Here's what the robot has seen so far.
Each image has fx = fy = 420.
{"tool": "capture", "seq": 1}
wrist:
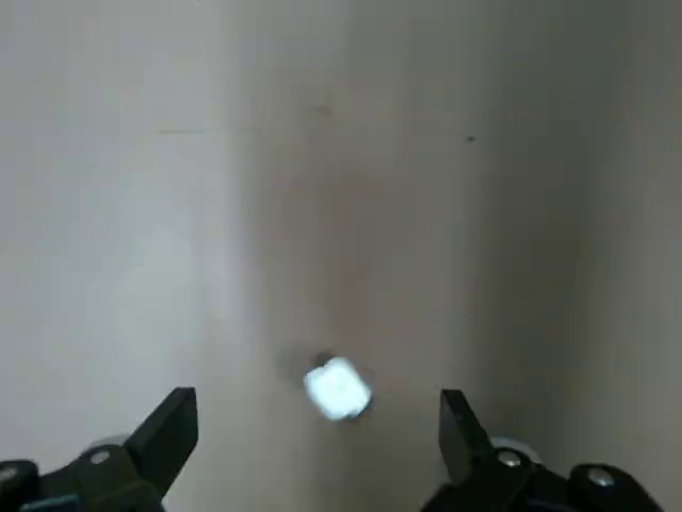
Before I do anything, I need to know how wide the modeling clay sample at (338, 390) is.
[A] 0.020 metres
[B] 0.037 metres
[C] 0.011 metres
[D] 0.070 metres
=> B
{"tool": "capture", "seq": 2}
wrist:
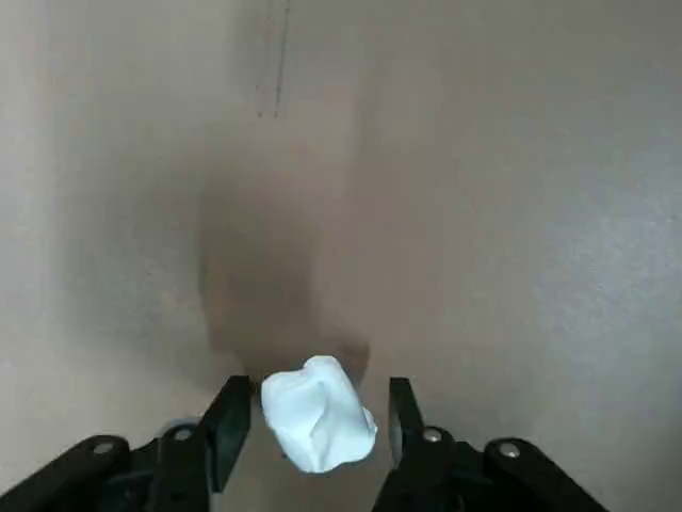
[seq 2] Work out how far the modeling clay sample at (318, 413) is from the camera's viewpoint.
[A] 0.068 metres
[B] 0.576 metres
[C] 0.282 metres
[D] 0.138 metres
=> D
